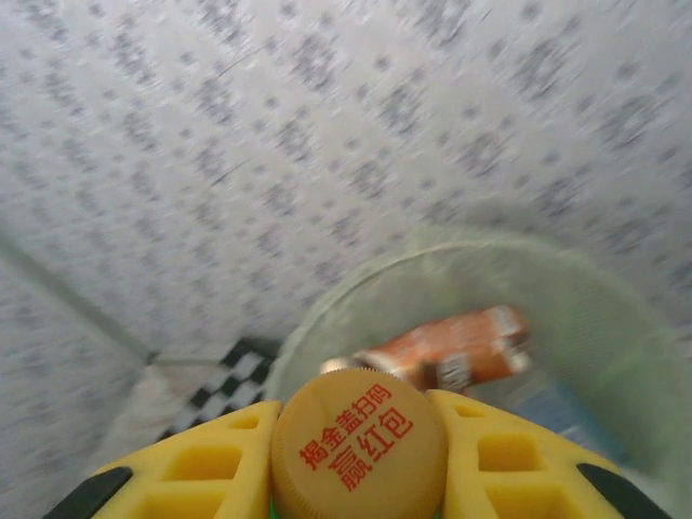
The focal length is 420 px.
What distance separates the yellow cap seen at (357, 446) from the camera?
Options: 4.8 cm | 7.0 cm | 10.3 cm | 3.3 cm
7.0 cm
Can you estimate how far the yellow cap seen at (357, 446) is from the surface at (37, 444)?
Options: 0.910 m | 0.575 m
0.910 m
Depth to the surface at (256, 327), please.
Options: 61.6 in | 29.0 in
29.0 in
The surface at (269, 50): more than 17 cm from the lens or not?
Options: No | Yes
Yes
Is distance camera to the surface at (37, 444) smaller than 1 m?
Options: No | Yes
Yes
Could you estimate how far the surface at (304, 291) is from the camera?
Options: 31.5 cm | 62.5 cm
62.5 cm
